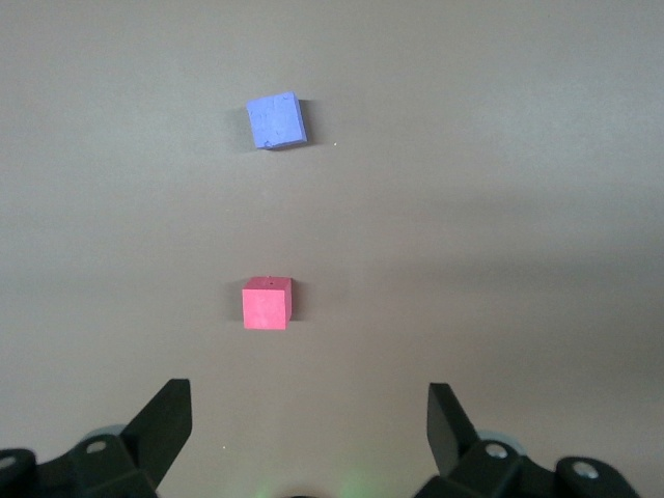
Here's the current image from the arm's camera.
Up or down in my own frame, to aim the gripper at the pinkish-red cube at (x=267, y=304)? You'd move down.
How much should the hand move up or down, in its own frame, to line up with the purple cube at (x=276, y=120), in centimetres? It's 19.8 cm up.
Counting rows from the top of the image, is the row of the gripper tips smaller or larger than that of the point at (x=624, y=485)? The row number is smaller for the gripper tips.
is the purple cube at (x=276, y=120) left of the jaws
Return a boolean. True
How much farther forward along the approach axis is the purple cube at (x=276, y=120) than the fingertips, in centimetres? 35.9 cm.
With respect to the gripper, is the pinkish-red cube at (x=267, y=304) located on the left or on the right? Left.
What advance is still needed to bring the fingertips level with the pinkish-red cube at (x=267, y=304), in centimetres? Something like 39.3 cm.
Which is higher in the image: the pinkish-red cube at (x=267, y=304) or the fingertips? In the image, the pinkish-red cube at (x=267, y=304) appears higher than the fingertips.
